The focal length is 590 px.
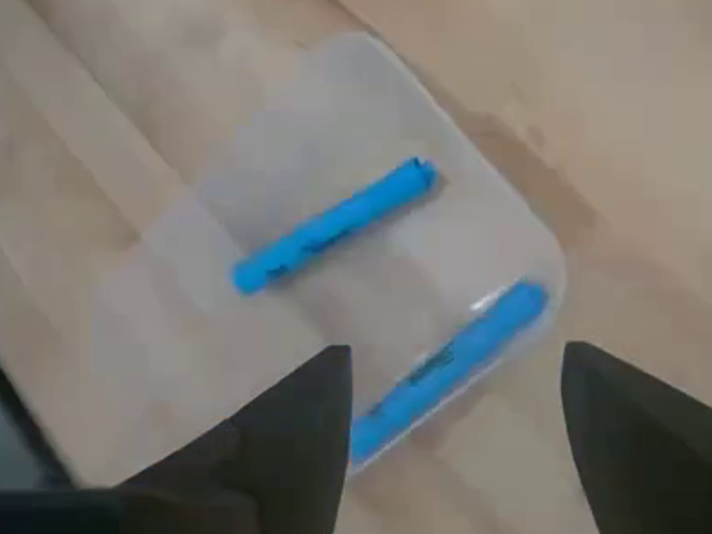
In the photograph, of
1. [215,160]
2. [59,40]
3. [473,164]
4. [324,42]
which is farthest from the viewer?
[59,40]

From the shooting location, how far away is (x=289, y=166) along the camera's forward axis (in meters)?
0.330

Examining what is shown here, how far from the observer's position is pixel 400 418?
0.890 ft

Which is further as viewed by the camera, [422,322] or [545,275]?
[422,322]

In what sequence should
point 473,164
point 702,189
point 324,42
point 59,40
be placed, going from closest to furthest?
1. point 702,189
2. point 473,164
3. point 324,42
4. point 59,40

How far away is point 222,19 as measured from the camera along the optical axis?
0.357m

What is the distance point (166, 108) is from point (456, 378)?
246 mm

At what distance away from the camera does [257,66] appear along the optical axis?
0.344 m

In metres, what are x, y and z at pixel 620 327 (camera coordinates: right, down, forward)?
(0.116, 0.027, 0.249)

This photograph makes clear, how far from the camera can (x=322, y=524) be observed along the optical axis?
3.29 inches

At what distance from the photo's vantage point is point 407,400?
10.55 inches

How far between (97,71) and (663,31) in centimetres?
34.4

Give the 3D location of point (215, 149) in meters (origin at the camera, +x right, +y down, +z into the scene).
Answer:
(-0.082, -0.069, 0.355)

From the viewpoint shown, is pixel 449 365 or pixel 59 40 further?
pixel 59 40

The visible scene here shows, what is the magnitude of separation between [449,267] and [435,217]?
26mm

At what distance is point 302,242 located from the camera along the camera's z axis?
0.974 ft

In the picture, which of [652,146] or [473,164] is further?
[473,164]

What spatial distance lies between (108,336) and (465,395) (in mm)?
235

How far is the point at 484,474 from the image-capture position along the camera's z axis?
27.2 cm

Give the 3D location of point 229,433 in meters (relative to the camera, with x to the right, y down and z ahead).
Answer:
(-0.015, 0.019, 0.070)

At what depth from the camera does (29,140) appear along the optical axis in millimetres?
429

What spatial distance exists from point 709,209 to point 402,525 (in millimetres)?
205
